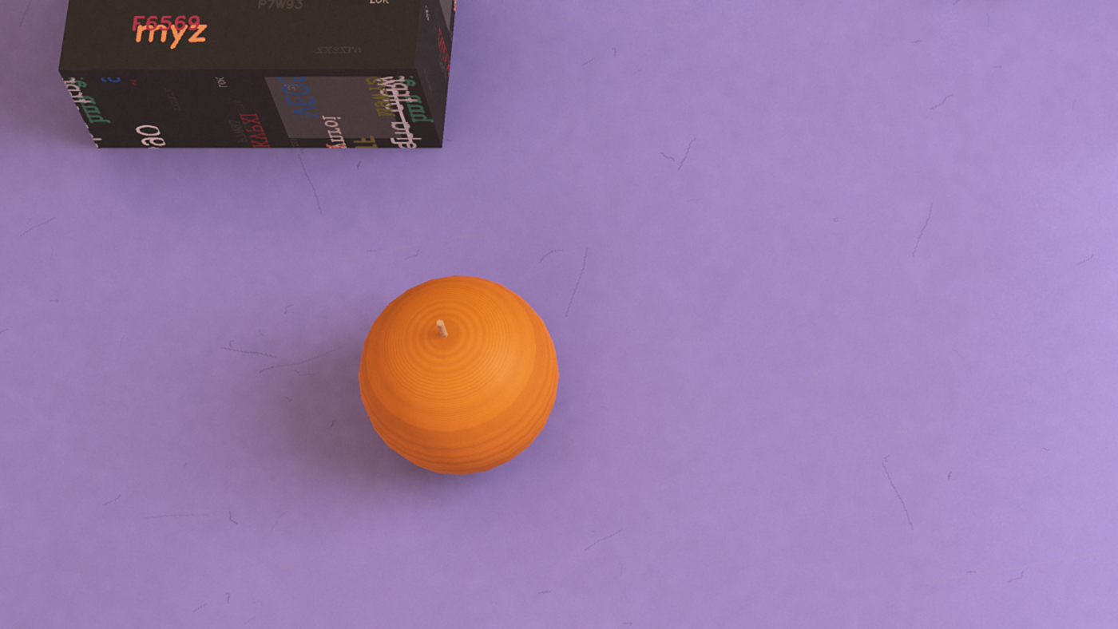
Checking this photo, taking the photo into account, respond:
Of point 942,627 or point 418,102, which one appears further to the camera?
point 418,102

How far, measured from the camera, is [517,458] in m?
1.36

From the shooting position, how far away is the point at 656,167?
1407mm

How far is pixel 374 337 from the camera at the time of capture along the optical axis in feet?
4.34

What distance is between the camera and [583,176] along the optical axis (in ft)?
4.62

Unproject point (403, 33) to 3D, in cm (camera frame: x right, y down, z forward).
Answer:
(-6.0, -10.9, 137.4)

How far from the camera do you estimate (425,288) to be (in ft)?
4.35

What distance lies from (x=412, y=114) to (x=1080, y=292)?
27.0 cm

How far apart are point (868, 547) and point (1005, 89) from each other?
0.20 metres

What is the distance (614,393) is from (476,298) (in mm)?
79

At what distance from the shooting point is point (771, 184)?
4.584ft

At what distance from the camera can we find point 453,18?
144.6 centimetres

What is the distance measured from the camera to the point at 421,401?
4.283ft

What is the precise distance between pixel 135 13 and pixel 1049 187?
364 mm

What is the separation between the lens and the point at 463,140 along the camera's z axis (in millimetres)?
1424

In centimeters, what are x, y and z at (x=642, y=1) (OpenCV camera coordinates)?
(3.4, -12.7, 144.2)

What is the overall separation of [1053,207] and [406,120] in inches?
10.10

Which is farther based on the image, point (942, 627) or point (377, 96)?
point (377, 96)

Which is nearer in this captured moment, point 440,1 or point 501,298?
point 501,298

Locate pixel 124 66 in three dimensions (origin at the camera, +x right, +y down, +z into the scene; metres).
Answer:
(-0.170, -0.097, 1.384)

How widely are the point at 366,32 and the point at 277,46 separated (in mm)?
35
